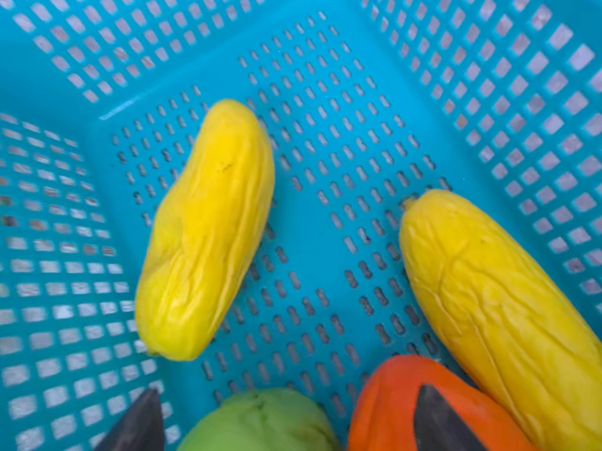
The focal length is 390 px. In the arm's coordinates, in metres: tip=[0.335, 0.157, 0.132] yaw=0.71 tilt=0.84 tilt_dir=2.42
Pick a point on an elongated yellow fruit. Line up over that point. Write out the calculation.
Elongated yellow fruit: at (505, 321)
Where the gripper would land: (316, 373)
Offset right in the picture ≈ 0.081 m
Offset up in the picture ≈ 0.022 m
Picture right, in the arm's axes = (cos(yaw), sin(yaw)) = (cos(0.71), sin(0.71)) = (0.758, 0.652)
Picture up, in the arm's axes = (-sin(yaw), cos(yaw)) = (-0.652, 0.758)
Move = offset right · picture right + offset up · picture up = 0.081 · (0.758, 0.652) + 0.022 · (-0.652, 0.758) = (0.047, 0.069) m
New position = tip + move = (0.335, 0.157) + (0.047, 0.069) = (0.382, 0.226) m
Distance to move = √(0.047² + 0.069²) = 0.083 m
Lined up to begin with (within 0.02 m)? 0.083 ≥ 0.02, so no
